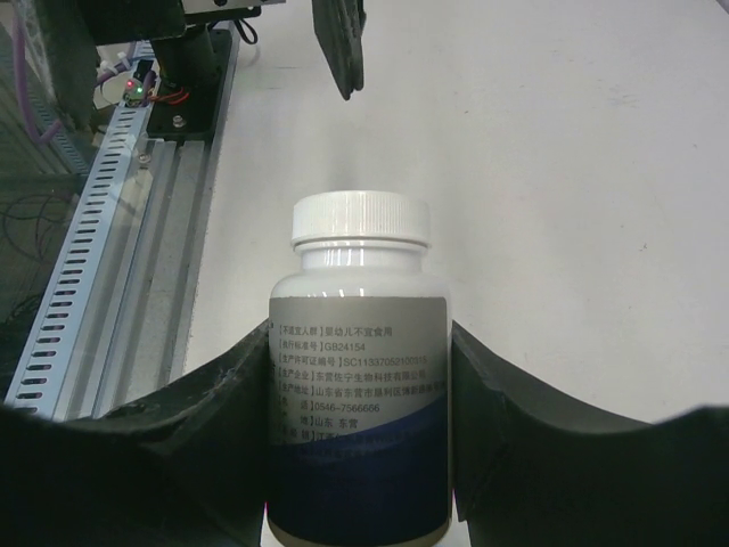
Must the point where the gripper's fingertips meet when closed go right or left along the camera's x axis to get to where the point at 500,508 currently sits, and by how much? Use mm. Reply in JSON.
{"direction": "right", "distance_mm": 27}

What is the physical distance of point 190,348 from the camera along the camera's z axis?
1.133 feet

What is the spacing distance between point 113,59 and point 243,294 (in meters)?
0.380

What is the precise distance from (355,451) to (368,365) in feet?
0.063

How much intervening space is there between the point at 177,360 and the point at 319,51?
42.3 cm

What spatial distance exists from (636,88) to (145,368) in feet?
2.049

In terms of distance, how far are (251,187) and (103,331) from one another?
0.183 m

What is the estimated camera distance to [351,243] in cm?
10.6

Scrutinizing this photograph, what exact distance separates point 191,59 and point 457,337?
0.481 m

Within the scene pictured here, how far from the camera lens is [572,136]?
49.3cm

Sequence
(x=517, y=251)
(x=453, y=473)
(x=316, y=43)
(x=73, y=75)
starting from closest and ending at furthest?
(x=453, y=473) → (x=73, y=75) → (x=517, y=251) → (x=316, y=43)

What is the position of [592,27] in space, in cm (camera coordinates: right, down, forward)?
(31.7, -34.8, 61.4)

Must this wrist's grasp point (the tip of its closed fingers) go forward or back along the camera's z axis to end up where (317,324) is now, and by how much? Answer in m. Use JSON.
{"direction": "back", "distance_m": 0.048}

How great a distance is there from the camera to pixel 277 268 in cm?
38.7

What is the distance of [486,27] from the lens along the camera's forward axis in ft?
1.978

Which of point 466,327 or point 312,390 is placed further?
point 466,327

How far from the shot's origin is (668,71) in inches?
22.30

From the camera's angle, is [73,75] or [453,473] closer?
[453,473]

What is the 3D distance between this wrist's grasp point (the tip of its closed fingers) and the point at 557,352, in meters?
0.261

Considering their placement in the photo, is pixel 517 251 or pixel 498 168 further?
pixel 498 168

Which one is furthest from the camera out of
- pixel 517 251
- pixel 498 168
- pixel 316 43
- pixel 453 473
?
pixel 316 43

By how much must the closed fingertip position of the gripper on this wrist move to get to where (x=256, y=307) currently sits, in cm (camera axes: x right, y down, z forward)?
(-8.9, 0.7, 21.7)

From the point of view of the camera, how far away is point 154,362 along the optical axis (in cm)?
34.1

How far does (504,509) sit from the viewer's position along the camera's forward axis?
8.0 centimetres

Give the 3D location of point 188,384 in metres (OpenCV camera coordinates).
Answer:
(-0.036, 0.022, 0.090)

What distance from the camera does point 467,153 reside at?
472 millimetres

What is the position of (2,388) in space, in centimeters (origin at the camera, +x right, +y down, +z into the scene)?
(-28.0, 8.6, 33.9)
